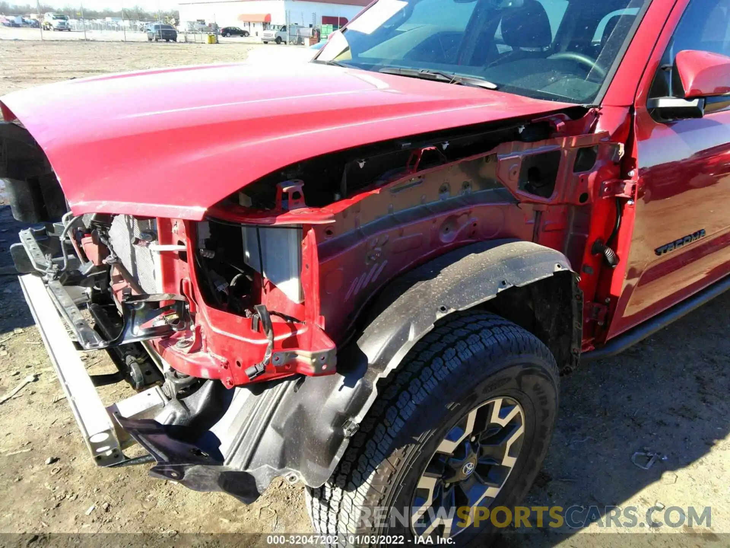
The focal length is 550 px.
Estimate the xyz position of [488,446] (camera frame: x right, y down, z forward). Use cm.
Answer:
(45, 62, 200)

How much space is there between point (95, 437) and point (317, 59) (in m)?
2.47

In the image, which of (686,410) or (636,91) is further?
(686,410)

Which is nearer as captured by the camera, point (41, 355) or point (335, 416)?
point (335, 416)

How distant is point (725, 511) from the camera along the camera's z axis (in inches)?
94.1

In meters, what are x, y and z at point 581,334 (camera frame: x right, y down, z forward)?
(0.88, 0.25, 2.24)

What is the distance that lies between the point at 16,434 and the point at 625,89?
124 inches

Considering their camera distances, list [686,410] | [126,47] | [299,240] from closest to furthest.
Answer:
[299,240] → [686,410] → [126,47]

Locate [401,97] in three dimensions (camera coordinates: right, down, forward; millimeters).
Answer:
(137, -663, 2084)

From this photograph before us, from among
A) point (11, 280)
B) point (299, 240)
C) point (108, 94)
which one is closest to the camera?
point (299, 240)

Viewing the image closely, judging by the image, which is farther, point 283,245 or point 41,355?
point 41,355

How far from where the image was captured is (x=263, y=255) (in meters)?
1.69

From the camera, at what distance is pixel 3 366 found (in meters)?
3.18

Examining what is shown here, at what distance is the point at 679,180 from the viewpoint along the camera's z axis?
7.88 feet

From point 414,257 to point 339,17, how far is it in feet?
174

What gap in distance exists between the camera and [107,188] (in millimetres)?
1434

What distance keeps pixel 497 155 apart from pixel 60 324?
182 cm

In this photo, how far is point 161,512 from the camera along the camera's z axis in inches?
89.7

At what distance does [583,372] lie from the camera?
3.28 meters

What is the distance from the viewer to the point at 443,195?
75.0 inches

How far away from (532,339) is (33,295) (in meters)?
2.14

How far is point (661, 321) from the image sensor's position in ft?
9.20

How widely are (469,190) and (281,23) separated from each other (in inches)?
2136
